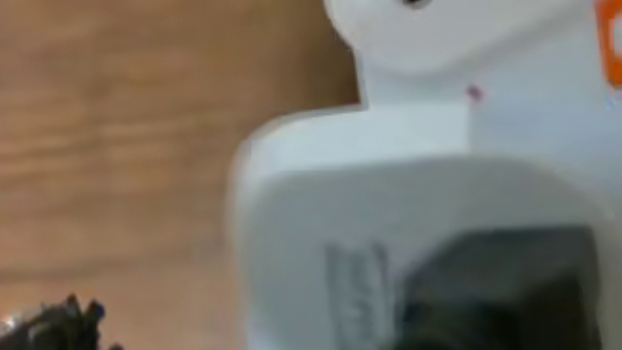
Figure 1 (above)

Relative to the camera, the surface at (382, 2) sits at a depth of 10.5cm.
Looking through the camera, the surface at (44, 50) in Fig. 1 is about 17.8cm away.
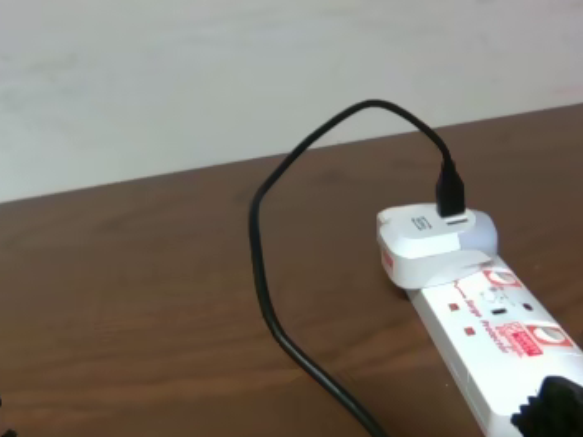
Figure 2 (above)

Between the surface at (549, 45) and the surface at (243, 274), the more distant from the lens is the surface at (549, 45).
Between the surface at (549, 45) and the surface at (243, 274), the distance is 43.4cm.
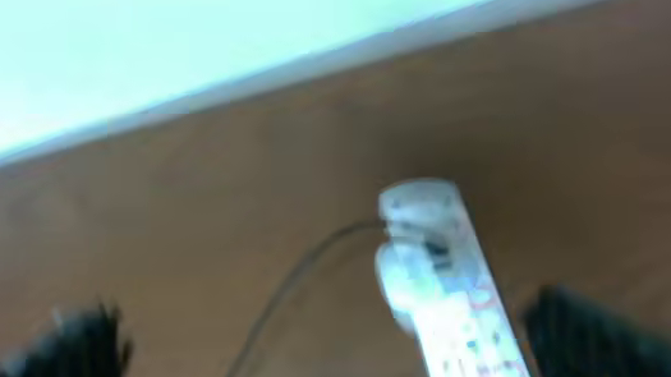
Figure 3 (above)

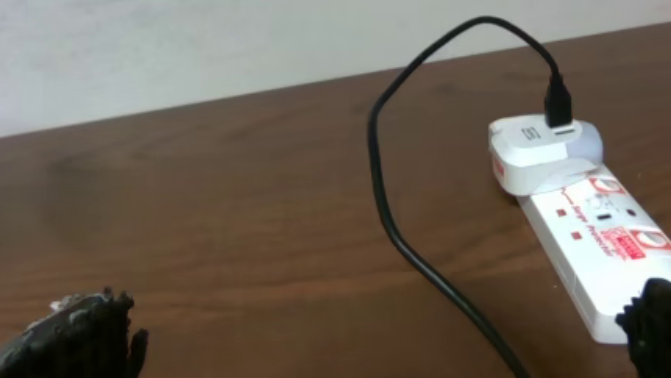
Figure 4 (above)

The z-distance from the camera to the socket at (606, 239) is 28.5cm.
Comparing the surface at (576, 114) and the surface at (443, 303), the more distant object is the surface at (576, 114).
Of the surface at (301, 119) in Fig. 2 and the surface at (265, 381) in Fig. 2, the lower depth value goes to the surface at (265, 381) in Fig. 2.
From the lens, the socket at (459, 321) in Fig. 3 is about 31.0cm away.
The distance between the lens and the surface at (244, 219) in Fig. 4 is 41.1cm.
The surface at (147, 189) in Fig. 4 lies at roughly 48.2cm from the camera.
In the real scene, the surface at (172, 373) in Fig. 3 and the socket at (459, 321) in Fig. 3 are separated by 25.1cm, point to point.
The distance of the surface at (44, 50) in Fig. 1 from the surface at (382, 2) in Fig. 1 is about 11.4cm.
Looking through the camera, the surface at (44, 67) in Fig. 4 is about 60.5cm away.
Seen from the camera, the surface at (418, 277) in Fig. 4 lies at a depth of 32.4cm.
